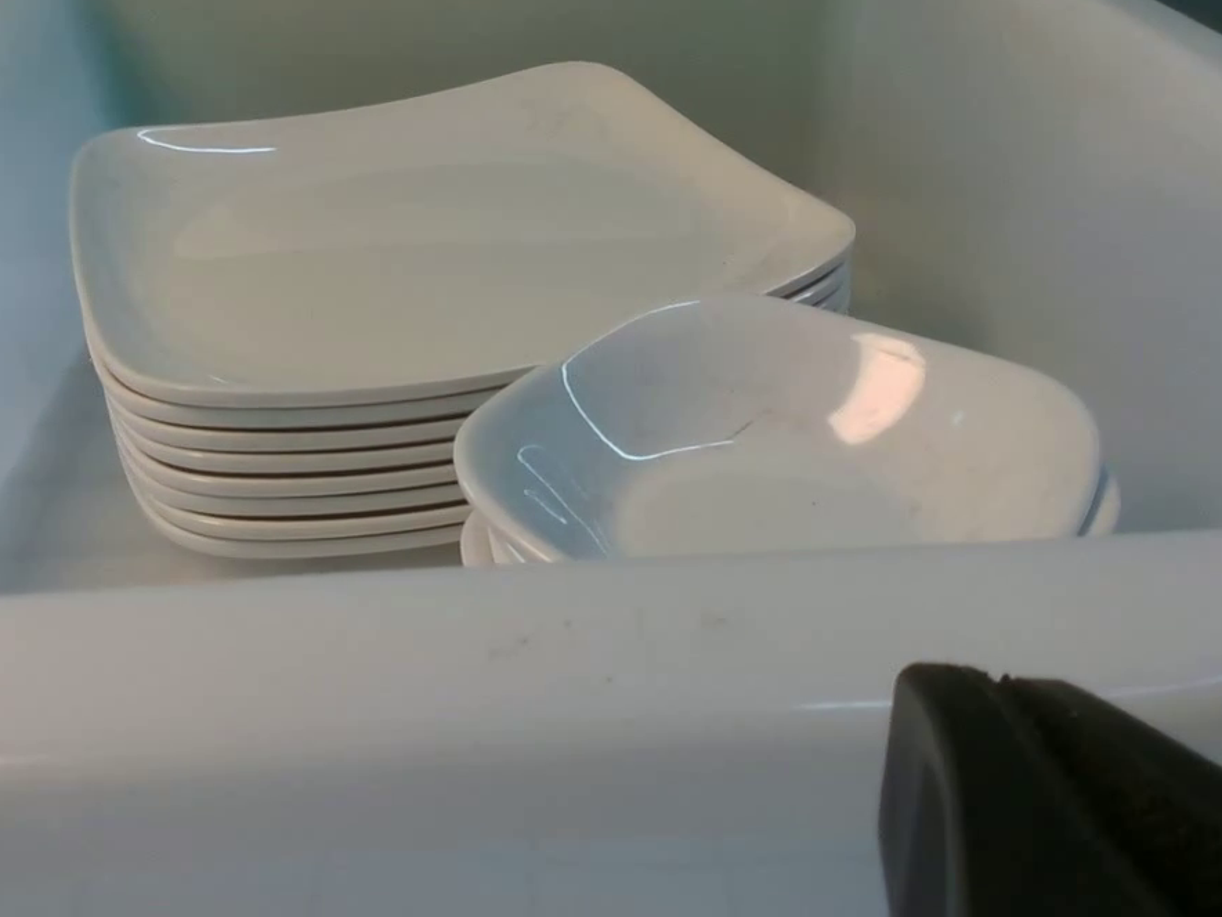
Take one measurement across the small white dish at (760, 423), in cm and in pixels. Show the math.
Real size ≈ 12.8 cm
Edge pixels: (458, 435), (1087, 411)
Size in the image = √((1087 − 458)² + (435 − 411)²) = 629 px
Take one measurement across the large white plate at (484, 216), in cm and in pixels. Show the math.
Real size ≈ 22.9 cm
Edge pixels: (81, 293), (791, 185)
Size in the image = √((791 − 81)² + (293 − 185)²) = 718 px
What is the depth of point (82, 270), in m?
0.380
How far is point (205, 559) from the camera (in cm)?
37.9
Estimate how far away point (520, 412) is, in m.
0.276
